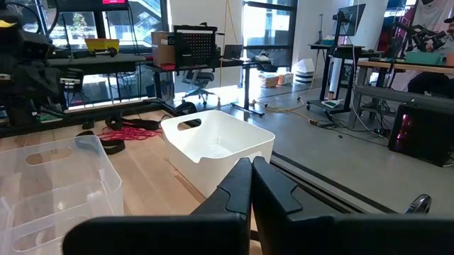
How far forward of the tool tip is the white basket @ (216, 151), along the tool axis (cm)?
about 35.7 cm

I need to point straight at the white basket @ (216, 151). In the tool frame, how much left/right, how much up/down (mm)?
44 mm left, then 167 mm down

